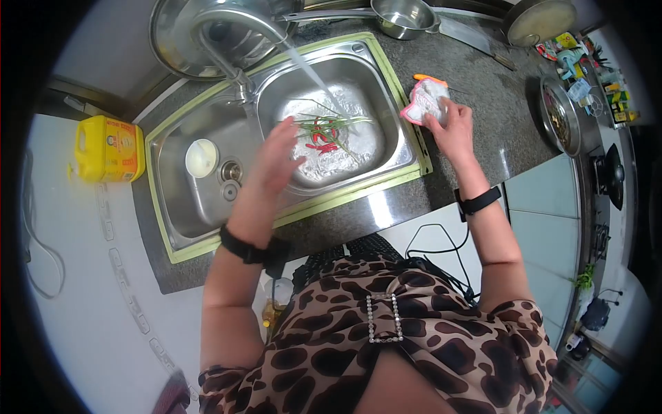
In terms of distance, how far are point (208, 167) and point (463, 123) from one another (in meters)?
0.733

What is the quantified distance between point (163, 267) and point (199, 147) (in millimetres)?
416

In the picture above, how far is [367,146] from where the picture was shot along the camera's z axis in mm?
601

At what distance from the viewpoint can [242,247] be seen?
0.269 meters

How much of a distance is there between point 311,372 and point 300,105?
2.116 feet

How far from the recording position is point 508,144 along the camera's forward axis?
1.517ft

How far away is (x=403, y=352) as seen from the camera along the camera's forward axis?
0.510ft

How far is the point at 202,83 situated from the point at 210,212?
424 mm

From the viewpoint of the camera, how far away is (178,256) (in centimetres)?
46.1

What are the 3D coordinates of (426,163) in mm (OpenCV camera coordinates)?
(191, -108, 461)

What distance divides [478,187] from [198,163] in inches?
31.09

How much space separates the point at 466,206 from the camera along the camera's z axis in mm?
335

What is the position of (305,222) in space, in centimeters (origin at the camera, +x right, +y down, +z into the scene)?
(-8.9, 2.8, 47.3)

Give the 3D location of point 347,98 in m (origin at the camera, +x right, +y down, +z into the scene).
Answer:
(0.007, -0.343, 0.586)

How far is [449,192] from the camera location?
18.64 inches

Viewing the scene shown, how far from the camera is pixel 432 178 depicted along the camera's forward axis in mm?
468

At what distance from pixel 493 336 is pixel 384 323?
11.3 cm

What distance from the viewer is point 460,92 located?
447mm
